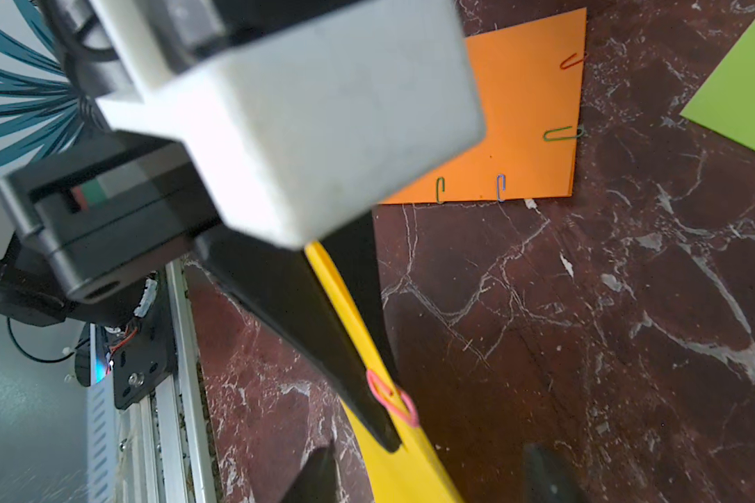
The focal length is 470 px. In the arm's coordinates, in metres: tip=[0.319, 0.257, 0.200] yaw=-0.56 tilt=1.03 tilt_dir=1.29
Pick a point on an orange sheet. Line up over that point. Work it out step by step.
Orange sheet: at (524, 60)
Spot straight below the gripper: (580, 477)
Gap right in the picture ~ -0.001 m
Gap up in the picture ~ 0.269 m
Picture right, in the arm's axes = (cos(yaw), sin(yaw)) = (cos(-0.56), sin(-0.56)) = (0.847, -0.531)
Picture up, in the arm's axes = (-sin(yaw), cos(yaw)) = (0.531, 0.847)
Move = gap right * picture right + gap up * picture up = -0.001 * (0.847, -0.531) + 0.269 * (0.531, 0.847) = (0.142, 0.228) m
New position = tip + move = (0.319, 0.257) + (0.142, 0.228) = (0.461, 0.485) m
Distance to move = sqrt(0.142**2 + 0.228**2) = 0.269 m
Lined up before the move (within 0.02 m)? 0.269 >= 0.02, so no
